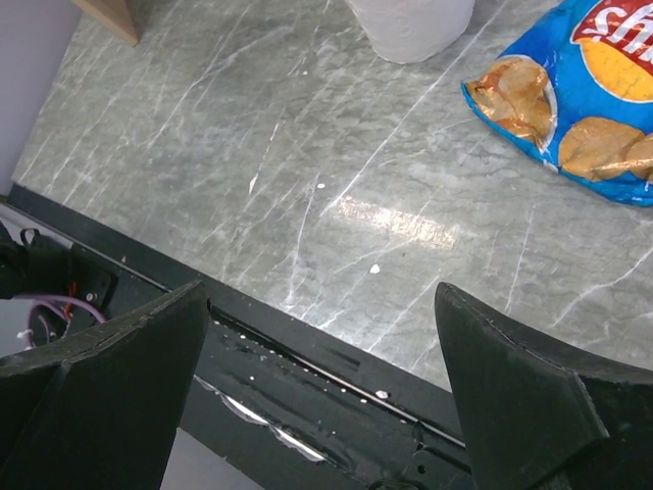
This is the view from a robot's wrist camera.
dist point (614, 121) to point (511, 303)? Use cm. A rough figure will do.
Straight line: 16 cm.

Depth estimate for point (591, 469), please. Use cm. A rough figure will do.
6 cm or so.

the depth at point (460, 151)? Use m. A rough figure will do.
Roughly 0.36 m.

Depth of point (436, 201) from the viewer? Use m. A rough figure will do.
0.36 m.

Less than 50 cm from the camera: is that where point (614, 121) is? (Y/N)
Y

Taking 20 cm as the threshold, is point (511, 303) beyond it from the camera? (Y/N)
Y

